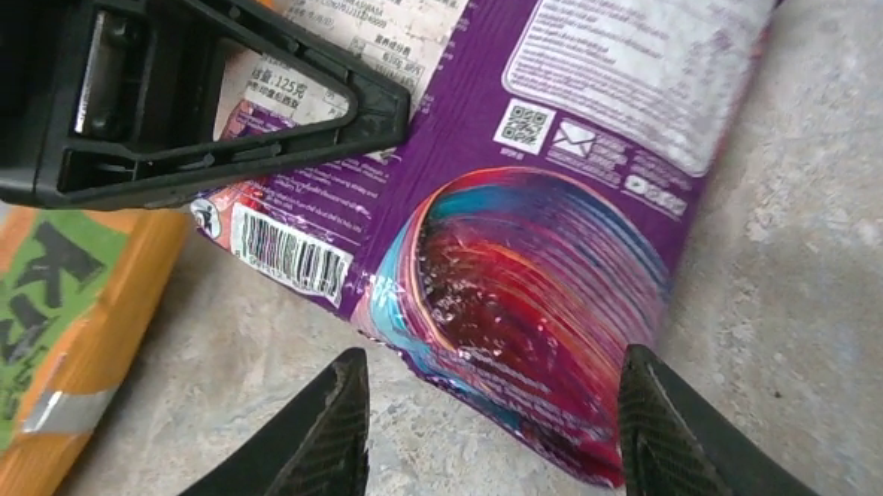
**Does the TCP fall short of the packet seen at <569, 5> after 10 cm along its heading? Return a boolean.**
false

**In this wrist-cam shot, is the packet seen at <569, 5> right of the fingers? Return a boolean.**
true

